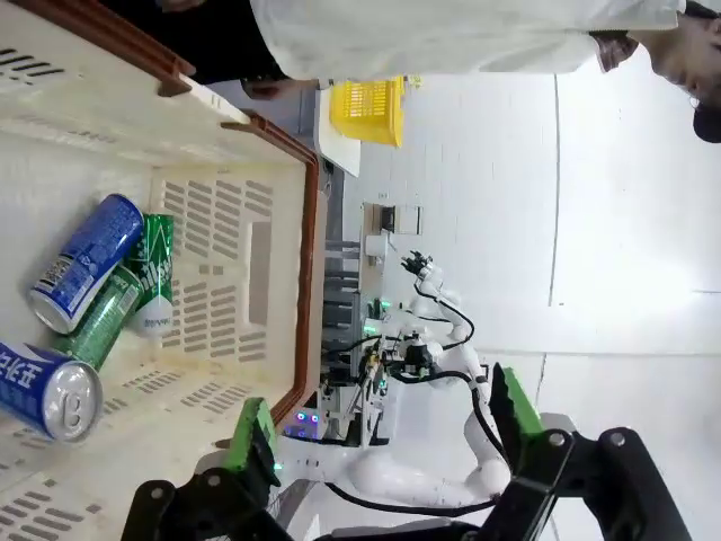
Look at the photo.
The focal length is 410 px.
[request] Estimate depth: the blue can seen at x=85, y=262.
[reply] approximately 28.3 cm
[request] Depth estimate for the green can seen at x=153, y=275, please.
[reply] approximately 38.6 cm
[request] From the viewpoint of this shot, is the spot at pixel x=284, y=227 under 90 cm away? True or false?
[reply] true
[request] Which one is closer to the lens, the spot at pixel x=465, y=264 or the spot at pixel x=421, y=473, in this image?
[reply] the spot at pixel x=421, y=473
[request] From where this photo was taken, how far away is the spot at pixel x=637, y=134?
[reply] approximately 353.1 cm
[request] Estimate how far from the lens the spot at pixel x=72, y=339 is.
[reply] approximately 28.7 cm
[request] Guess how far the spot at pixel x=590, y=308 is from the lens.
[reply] approximately 397.4 cm
